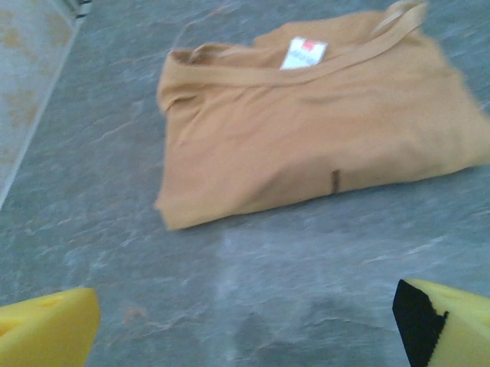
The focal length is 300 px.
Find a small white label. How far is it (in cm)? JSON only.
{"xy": [304, 53], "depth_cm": 22.5}
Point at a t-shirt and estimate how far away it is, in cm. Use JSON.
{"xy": [307, 130], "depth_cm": 20.2}
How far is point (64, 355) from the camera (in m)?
0.08
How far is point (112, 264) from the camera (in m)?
0.24
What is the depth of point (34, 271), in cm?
25.7
